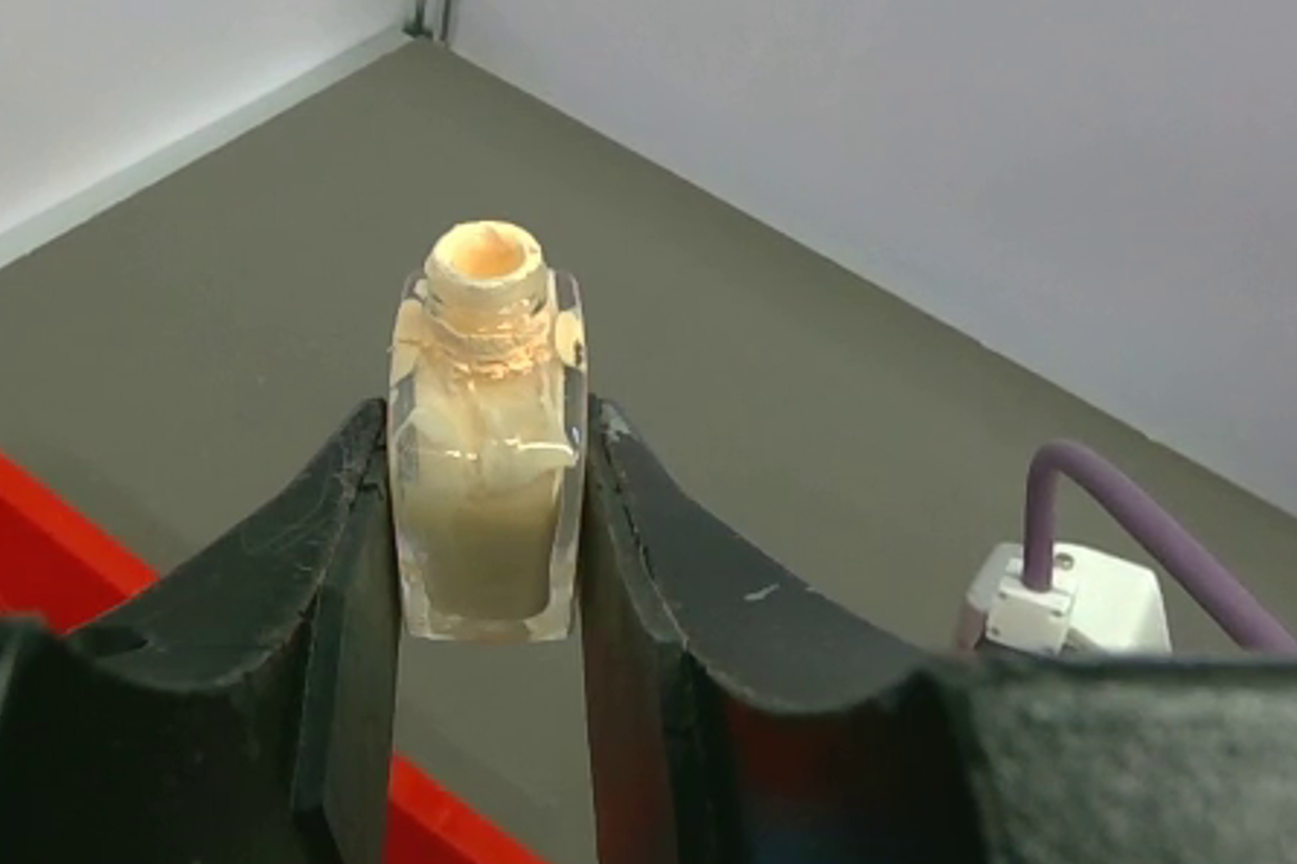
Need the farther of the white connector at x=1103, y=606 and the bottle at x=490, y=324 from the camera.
The white connector
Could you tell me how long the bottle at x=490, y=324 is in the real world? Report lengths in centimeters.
Approximately 5 cm
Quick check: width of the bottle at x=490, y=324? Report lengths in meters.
Approximately 0.02 m
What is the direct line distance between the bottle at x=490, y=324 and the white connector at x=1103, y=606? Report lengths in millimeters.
Approximately 268 mm
